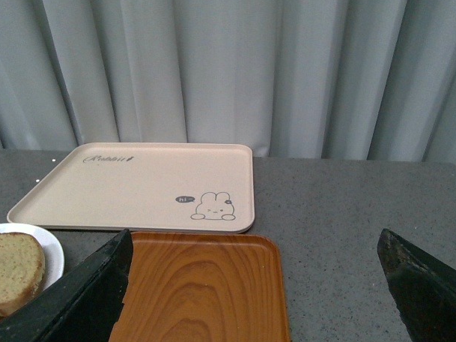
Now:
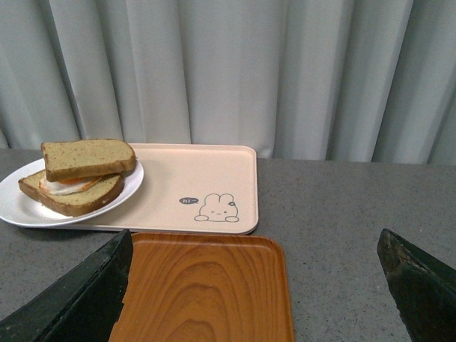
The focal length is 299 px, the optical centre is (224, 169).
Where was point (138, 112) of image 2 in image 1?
[133, 111]
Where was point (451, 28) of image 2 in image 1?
[445, 26]
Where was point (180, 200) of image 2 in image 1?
[177, 199]
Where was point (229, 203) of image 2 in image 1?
[225, 201]
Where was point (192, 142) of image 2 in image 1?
[187, 140]
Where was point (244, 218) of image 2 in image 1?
[240, 216]
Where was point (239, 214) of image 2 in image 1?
[235, 212]
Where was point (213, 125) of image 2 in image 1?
[208, 124]
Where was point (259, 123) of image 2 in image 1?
[255, 122]
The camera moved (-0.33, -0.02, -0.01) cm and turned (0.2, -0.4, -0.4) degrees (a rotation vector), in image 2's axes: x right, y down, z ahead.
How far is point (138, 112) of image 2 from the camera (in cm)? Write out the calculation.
Match in image 1: (133, 111)
Lens distortion: small
With the camera's turn undone = (133, 111) rotated by (-0.2, 0.4, 0.4) degrees = (136, 112)
Disparity in x = 136 - 138 = -2 px, too small to triangulate
Estimated depth ≈ 62.1 cm
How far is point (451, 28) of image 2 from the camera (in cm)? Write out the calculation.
Match in image 1: (445, 26)
Lens distortion: small
With the camera's turn undone = (445, 26) rotated by (-0.2, 0.4, 0.4) degrees = (449, 28)
Disparity in x = 449 - 451 = -2 px, too small to triangulate
Estimated depth ≈ 48.9 cm
